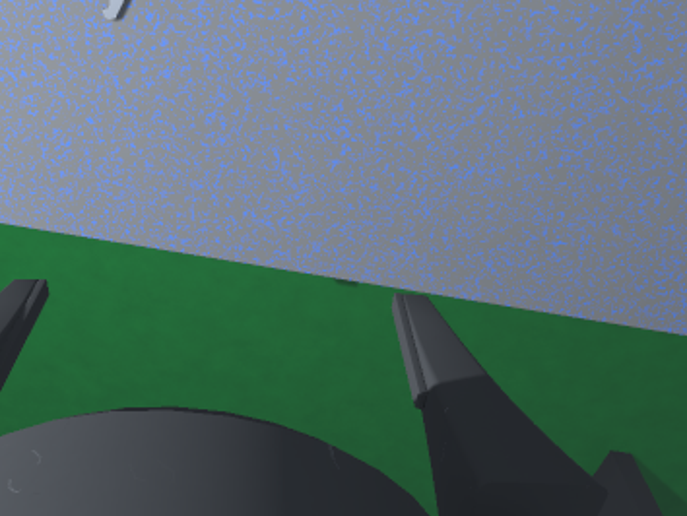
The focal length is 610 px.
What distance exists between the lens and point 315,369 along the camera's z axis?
1.657m

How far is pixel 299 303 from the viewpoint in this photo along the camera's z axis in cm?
152.0

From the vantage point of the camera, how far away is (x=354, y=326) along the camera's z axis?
5.154ft

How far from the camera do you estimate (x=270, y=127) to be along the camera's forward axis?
357 mm

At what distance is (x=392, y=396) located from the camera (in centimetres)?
172.5
